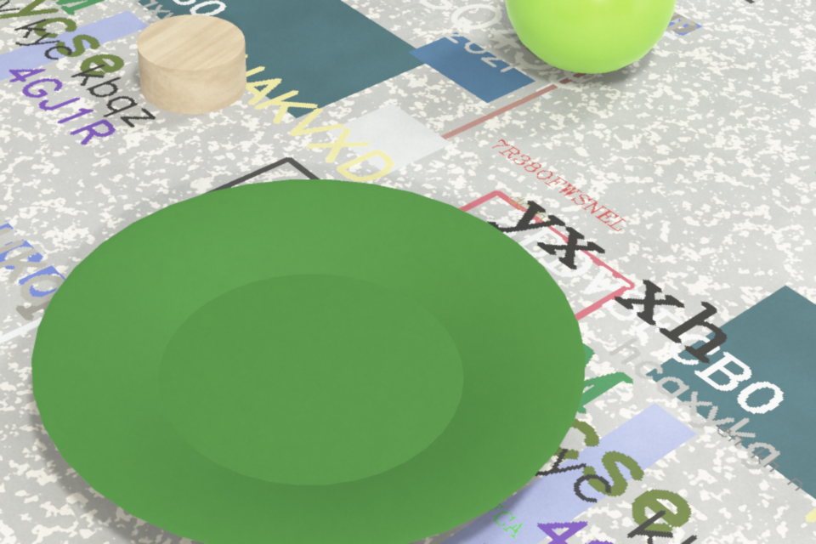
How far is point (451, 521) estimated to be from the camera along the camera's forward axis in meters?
0.403

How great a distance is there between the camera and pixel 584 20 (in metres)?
0.575

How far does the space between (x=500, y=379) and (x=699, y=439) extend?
0.064 meters

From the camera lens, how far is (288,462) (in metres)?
0.434

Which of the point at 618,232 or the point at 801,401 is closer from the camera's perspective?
the point at 801,401

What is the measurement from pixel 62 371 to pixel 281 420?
6.8 centimetres

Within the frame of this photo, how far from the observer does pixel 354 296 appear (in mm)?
493

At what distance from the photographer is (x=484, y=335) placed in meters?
0.475

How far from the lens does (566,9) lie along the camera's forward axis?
57.5 cm

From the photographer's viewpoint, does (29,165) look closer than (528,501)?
No

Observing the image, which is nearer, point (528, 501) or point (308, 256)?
point (528, 501)

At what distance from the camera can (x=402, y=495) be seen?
41.7 centimetres

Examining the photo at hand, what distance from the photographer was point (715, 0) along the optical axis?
26.30 inches

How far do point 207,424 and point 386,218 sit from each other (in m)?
0.107

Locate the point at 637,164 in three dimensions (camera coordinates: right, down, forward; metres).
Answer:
(0.088, -0.041, 0.566)

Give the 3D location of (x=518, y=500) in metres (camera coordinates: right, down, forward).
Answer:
(0.032, 0.067, 0.432)

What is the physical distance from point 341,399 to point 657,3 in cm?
22.6
